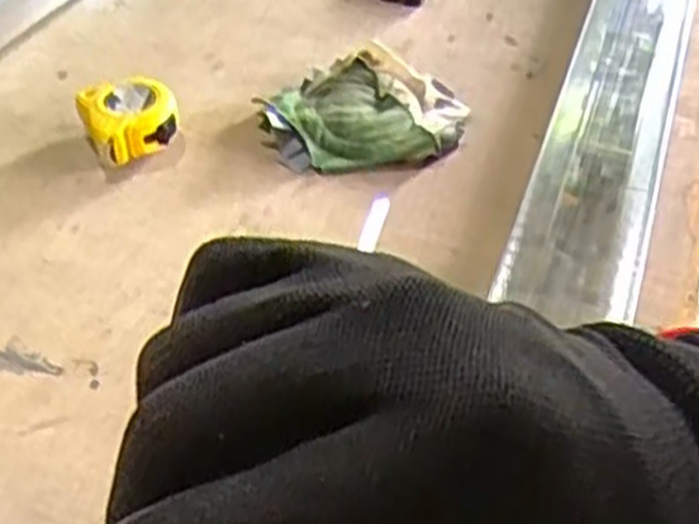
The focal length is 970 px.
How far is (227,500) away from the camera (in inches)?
5.87

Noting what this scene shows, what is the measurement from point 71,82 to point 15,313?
31.2 cm

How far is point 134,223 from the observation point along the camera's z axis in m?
0.808

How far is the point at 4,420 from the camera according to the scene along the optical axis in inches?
25.83

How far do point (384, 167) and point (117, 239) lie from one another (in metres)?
0.240

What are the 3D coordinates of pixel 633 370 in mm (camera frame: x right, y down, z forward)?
(60, 23, 207)

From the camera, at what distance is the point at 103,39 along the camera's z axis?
99.8 centimetres

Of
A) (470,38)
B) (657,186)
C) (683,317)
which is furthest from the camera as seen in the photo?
(470,38)

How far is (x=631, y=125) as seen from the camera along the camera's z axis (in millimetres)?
867

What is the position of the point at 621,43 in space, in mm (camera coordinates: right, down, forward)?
(258, -208, 925)

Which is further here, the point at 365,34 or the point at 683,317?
the point at 365,34

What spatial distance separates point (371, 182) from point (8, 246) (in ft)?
0.999

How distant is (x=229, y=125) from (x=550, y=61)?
358mm

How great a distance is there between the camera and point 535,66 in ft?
3.337

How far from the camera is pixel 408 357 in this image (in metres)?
0.159

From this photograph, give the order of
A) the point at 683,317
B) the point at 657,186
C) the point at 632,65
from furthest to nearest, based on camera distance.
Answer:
1. the point at 632,65
2. the point at 657,186
3. the point at 683,317

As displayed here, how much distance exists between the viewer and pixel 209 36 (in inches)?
40.00

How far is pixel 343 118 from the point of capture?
0.887 metres

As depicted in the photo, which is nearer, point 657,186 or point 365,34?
point 657,186

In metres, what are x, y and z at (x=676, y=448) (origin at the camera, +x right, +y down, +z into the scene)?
(0.064, 0.037, 0.192)

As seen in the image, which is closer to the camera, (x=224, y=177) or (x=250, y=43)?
(x=224, y=177)

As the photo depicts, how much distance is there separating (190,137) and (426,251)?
0.245 meters

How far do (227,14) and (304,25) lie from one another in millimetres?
86
